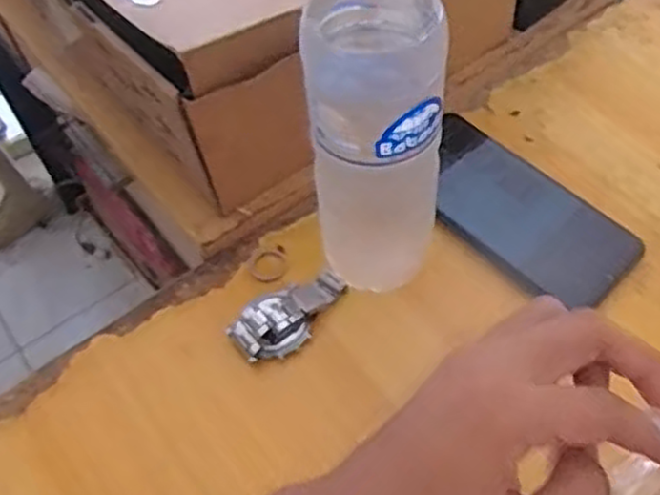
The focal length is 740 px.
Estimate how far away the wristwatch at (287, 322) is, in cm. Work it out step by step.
Opposite edges: (244, 357), (330, 271)
Physical span across the line of sight ≈ 6.9 cm
Span in pixels = √((330 − 244)² + (357 − 271)²) = 122 px
Depth = focal length × physical span ÷ span in pixels = 740 × 6.9 ÷ 122 = 41.9 cm
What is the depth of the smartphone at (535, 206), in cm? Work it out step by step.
Opposite edges: (442, 130), (639, 262)
Physical span across the line of sight ≈ 14.9 cm
Span in pixels = √((639 − 442)² + (262 − 130)²) = 237 px
Depth = focal length × physical span ÷ span in pixels = 740 × 14.9 ÷ 237 = 46.5 cm
